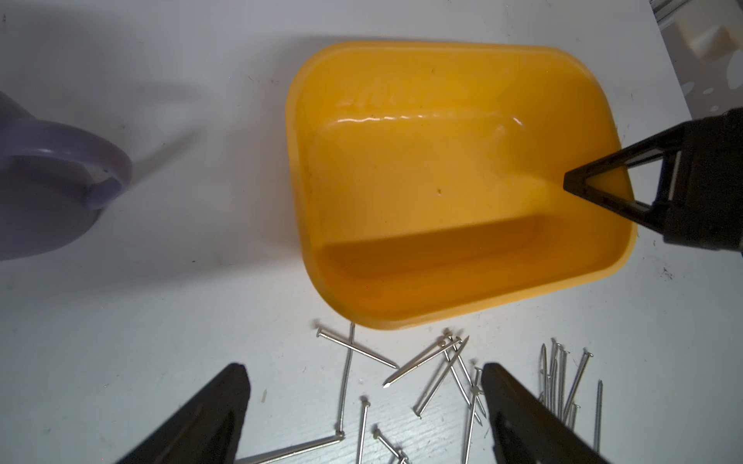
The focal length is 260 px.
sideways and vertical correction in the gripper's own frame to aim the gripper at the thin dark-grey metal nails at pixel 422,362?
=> Right: 1.8 inches / down: 4.0 inches.
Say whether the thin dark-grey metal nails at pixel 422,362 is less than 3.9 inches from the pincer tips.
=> Nope.
